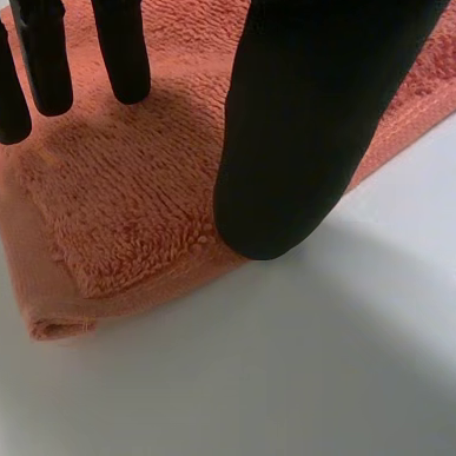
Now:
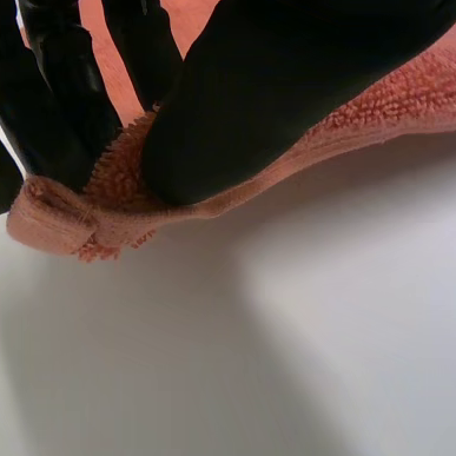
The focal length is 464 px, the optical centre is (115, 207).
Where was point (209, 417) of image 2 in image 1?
out of view
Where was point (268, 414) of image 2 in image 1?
out of view
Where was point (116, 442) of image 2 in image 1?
out of view
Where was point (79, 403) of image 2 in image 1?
out of view
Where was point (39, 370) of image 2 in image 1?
out of view
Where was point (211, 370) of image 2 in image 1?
out of view
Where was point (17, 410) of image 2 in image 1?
out of view
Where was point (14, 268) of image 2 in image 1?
out of view
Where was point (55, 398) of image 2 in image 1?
out of view
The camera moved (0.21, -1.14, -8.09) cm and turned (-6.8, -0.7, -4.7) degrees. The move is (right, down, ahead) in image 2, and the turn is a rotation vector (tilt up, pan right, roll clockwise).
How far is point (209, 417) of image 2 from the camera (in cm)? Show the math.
Same point in image 1: out of view, so can't triangulate
Depth by eye ≈ 13.9 cm
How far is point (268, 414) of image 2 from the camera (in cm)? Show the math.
Same point in image 1: out of view, so can't triangulate
Depth by eye ≈ 13.4 cm
